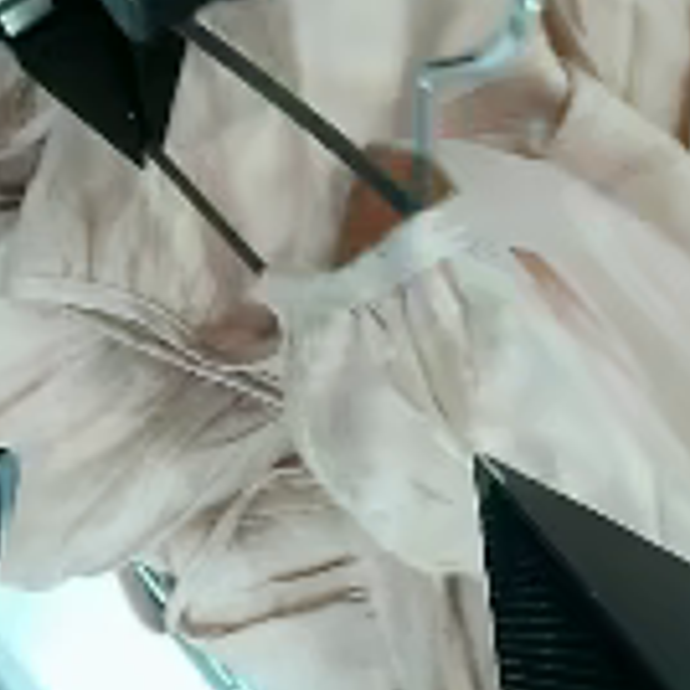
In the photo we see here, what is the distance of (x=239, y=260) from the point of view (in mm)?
422

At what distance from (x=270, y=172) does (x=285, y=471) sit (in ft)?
0.40

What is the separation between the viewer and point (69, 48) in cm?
32.2

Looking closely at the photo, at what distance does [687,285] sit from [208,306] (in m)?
0.17

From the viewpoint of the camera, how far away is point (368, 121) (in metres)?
0.41

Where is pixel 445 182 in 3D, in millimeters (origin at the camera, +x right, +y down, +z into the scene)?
(33, -54, 401)

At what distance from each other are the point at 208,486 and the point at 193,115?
14.3cm

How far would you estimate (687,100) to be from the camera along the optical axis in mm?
438

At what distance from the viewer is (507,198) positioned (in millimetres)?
404

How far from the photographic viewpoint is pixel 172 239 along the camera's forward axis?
0.41m

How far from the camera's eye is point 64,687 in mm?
502

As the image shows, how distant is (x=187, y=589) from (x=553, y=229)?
207mm

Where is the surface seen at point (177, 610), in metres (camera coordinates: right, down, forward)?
(-0.069, 0.109, 0.481)

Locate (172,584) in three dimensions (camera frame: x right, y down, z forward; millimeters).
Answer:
(-72, 100, 487)

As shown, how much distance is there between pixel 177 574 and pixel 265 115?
0.19 m

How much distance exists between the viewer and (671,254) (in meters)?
0.43

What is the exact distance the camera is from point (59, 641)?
502 mm

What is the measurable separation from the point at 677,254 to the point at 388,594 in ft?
0.53
